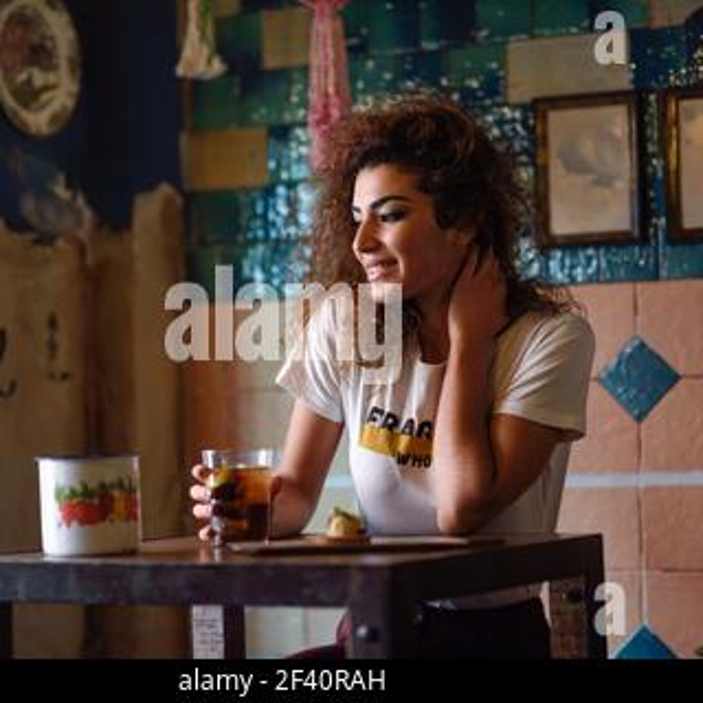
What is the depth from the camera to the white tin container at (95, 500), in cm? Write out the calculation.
Edges: (39, 506), (141, 506)
Actual size across the view ~ 12.5 cm
Size in pixels = 141 - 39 = 102 px
Focal length ~ 1570 px
Distance = focal length * actual size / size in pixels = 1570 * 12.5 / 102 = 192.4 cm
